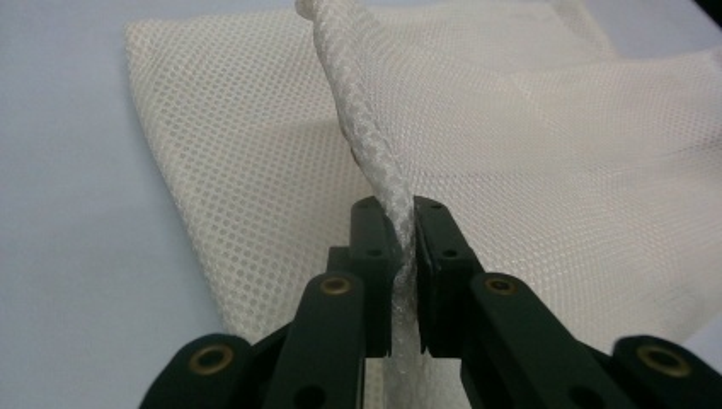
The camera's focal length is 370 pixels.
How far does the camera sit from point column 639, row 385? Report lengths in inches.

2.1

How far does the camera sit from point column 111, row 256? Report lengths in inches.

6.0

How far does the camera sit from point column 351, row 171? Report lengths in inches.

6.9

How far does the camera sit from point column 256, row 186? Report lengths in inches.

6.6

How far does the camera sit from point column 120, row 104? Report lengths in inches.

7.1

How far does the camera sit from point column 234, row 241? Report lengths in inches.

6.0

